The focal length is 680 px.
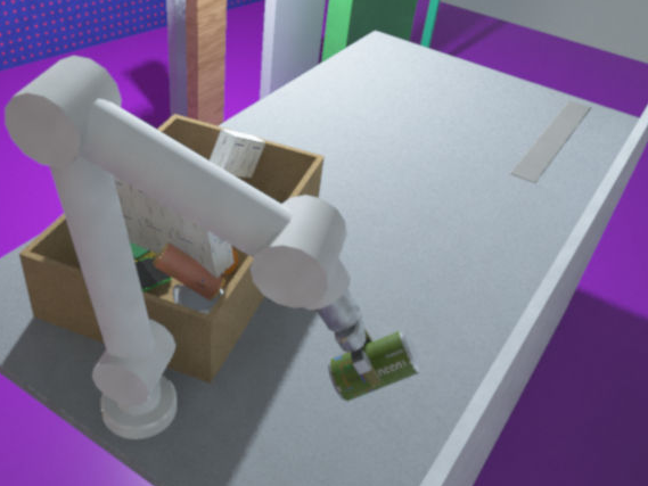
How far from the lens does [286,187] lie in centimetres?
170.1

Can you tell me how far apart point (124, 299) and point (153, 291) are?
1.455 feet

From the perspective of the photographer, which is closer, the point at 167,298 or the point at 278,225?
the point at 278,225

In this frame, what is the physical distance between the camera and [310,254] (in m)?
0.816

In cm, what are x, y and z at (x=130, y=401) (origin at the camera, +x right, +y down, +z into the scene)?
(-32.1, 26.2, 111.3)

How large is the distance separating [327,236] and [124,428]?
557 millimetres

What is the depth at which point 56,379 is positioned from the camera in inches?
49.02

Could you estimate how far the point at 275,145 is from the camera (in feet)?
5.378

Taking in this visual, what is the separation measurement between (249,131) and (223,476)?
3.700 ft

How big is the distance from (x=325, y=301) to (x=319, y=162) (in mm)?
765

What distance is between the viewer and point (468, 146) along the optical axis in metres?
2.072

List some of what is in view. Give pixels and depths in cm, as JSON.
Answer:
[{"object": "can", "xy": [188, 271], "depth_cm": 127.3}, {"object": "box", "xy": [237, 153], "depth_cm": 152.7}]

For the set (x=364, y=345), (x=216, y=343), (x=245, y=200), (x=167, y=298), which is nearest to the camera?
(x=245, y=200)

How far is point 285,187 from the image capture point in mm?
1702

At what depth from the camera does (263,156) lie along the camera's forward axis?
166.9 cm

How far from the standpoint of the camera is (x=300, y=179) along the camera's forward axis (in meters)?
1.673

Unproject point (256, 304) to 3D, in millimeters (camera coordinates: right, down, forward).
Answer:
(-142, 130, 1435)

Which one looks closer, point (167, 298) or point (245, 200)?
point (245, 200)
